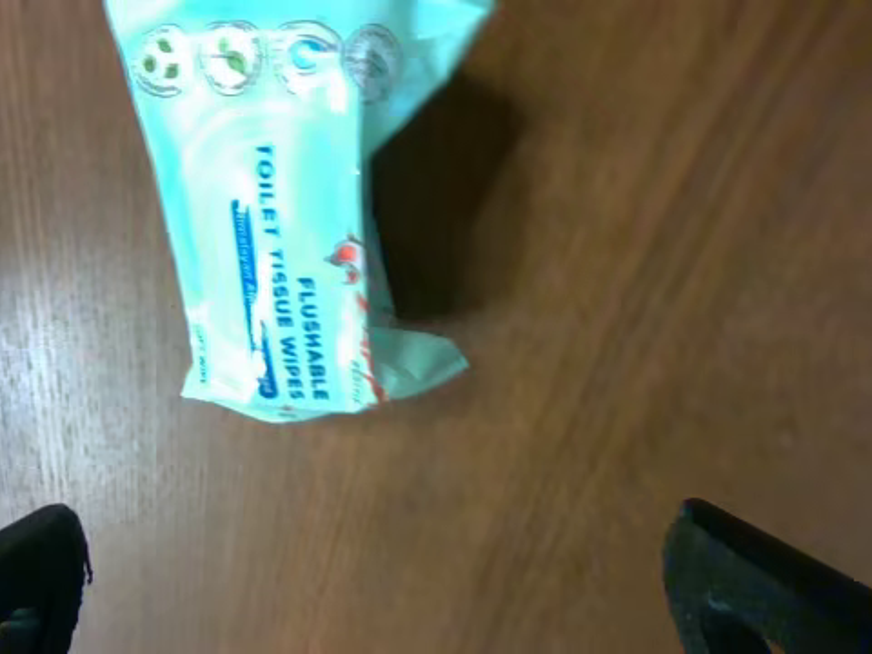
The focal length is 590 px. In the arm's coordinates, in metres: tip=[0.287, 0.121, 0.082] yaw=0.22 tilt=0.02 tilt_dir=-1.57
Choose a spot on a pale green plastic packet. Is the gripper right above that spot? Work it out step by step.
Pale green plastic packet: at (277, 84)
Spot straight below the gripper: (387, 370)
Offset right in the image ≈ -0.022 m
Offset up in the image ≈ 0.063 m
Image right, in the arm's axes = (cos(yaw), sin(yaw)) = (cos(0.22), sin(0.22)) = (0.976, 0.218)
Image up, in the arm's axes = (-sin(yaw), cos(yaw)) = (-0.218, 0.976)
Move = offset right * image right + offset up * image up = -0.022 * (0.976, 0.218) + 0.063 * (-0.218, 0.976) = (-0.035, 0.057) m
New position = tip + move = (0.287, 0.121) + (-0.035, 0.057) = (0.252, 0.178) m
Distance to move = sqrt((-0.035)^2 + 0.057^2) = 0.067 m
Lined up (within 0.02 m)? 0.067 >= 0.02, so no
